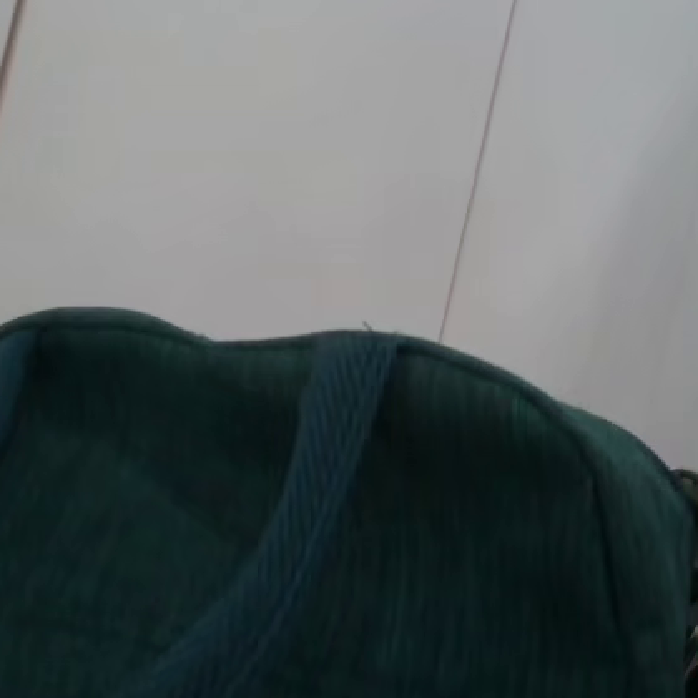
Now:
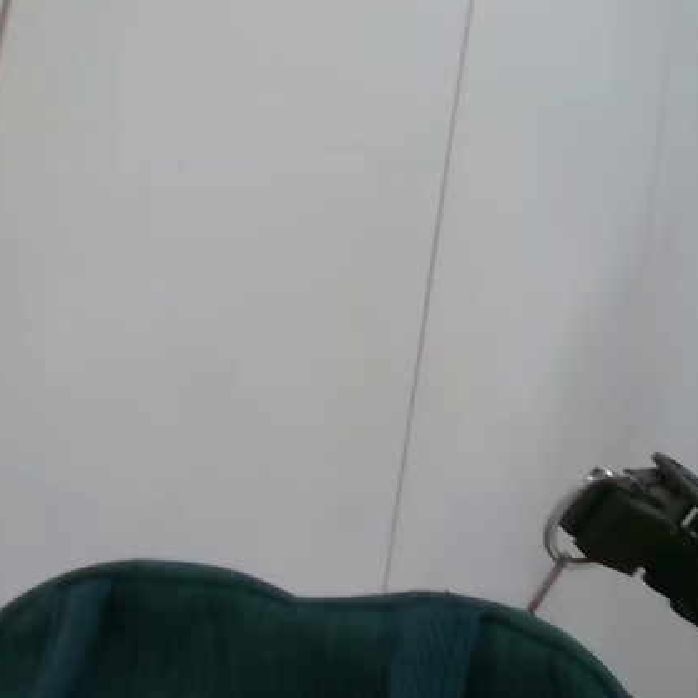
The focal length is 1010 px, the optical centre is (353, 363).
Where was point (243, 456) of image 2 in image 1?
[298, 274]
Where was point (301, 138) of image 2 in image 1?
out of view
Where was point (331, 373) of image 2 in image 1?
[388, 199]
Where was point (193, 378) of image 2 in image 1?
[252, 191]
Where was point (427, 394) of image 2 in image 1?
[483, 230]
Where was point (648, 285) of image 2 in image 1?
out of view
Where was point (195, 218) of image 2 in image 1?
[260, 26]
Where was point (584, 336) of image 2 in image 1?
[647, 185]
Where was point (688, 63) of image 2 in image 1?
out of view
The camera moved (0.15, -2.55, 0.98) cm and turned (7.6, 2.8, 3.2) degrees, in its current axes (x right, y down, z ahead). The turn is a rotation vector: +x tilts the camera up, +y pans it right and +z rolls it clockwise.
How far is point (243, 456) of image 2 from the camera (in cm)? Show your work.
In image 1: (298, 274)
Lens distortion: small
Corrected for the turn = (298, 274) rotated by (-7.6, -2.8, -3.2) degrees = (247, 413)
Disparity in y = 413 − 456 = -43 px
Pixels from centre = 413 − 363 = 50 px
Depth = (focal length × move down − pixels from centre × move ahead) ÷ disparity = (1010 × (-2.55) − 50 × 0.98) ÷ (-43) = (-2575.5 − 49) ÷ (-43) = -2624.5 ÷ (-43) = 61.0 cm
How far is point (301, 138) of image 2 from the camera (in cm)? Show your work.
In image 1: out of view, so can't triangulate
Depth by eye ≈ 65.7 cm
